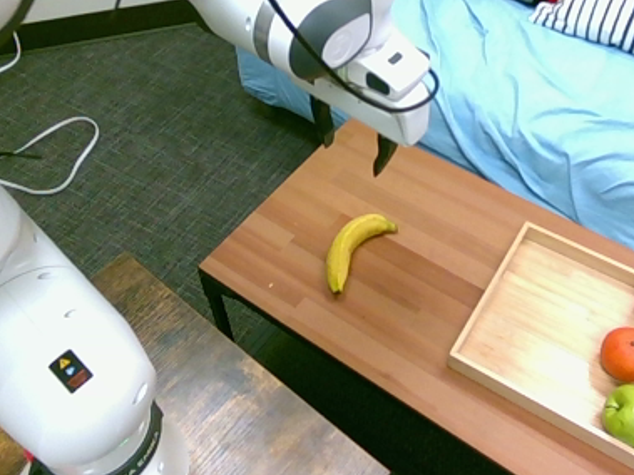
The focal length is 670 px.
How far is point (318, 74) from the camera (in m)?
0.672
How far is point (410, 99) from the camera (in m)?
0.765
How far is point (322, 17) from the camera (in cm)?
63.4
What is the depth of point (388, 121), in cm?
80.9
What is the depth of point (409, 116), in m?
0.772
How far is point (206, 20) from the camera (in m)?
0.706
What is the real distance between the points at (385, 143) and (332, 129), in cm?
10.3
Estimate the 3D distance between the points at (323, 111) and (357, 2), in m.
0.264
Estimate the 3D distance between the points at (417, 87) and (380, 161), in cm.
14.4
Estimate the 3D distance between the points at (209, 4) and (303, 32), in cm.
11.2
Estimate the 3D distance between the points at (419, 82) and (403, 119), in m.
0.046
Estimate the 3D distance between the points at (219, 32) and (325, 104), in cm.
21.7
